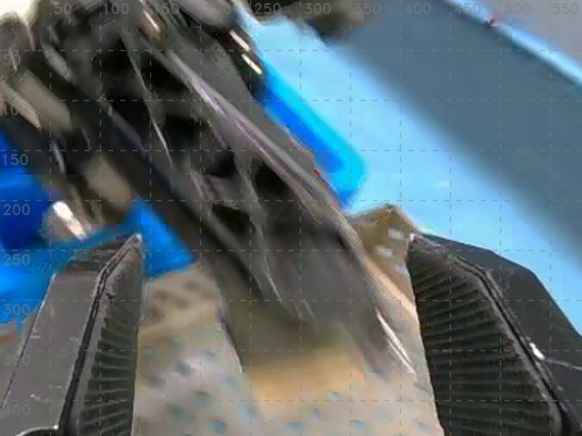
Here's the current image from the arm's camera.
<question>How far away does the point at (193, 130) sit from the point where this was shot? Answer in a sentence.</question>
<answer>From where the picture was taken, the point at (193, 130) is about 4.1 in away.</answer>
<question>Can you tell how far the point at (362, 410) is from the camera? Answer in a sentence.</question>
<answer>The z-distance from the camera to the point at (362, 410) is 11.1 in.</answer>
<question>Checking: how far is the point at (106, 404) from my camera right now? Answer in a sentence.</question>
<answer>From the viewpoint of this photo, the point at (106, 404) is 2.8 in away.</answer>
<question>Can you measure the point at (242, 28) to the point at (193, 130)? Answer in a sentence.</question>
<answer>The direct distance between the point at (242, 28) and the point at (193, 130) works out to 1.5 in.</answer>
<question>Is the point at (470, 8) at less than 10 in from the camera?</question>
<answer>Nope</answer>
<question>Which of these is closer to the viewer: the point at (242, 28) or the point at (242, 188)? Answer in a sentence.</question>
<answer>Depth-wise, of the point at (242, 28) and the point at (242, 188), the nearer is the point at (242, 188).</answer>
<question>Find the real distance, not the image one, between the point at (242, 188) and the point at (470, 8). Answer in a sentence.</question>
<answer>The point at (470, 8) lies at a distance from the point at (242, 188) of about 27.2 in.</answer>
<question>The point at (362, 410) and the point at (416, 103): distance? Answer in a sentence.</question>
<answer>In the real scene, the point at (362, 410) and the point at (416, 103) are separated by 12.1 in, point to point.</answer>
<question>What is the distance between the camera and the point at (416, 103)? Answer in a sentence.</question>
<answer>The point at (416, 103) sits 20.5 in from the camera.</answer>
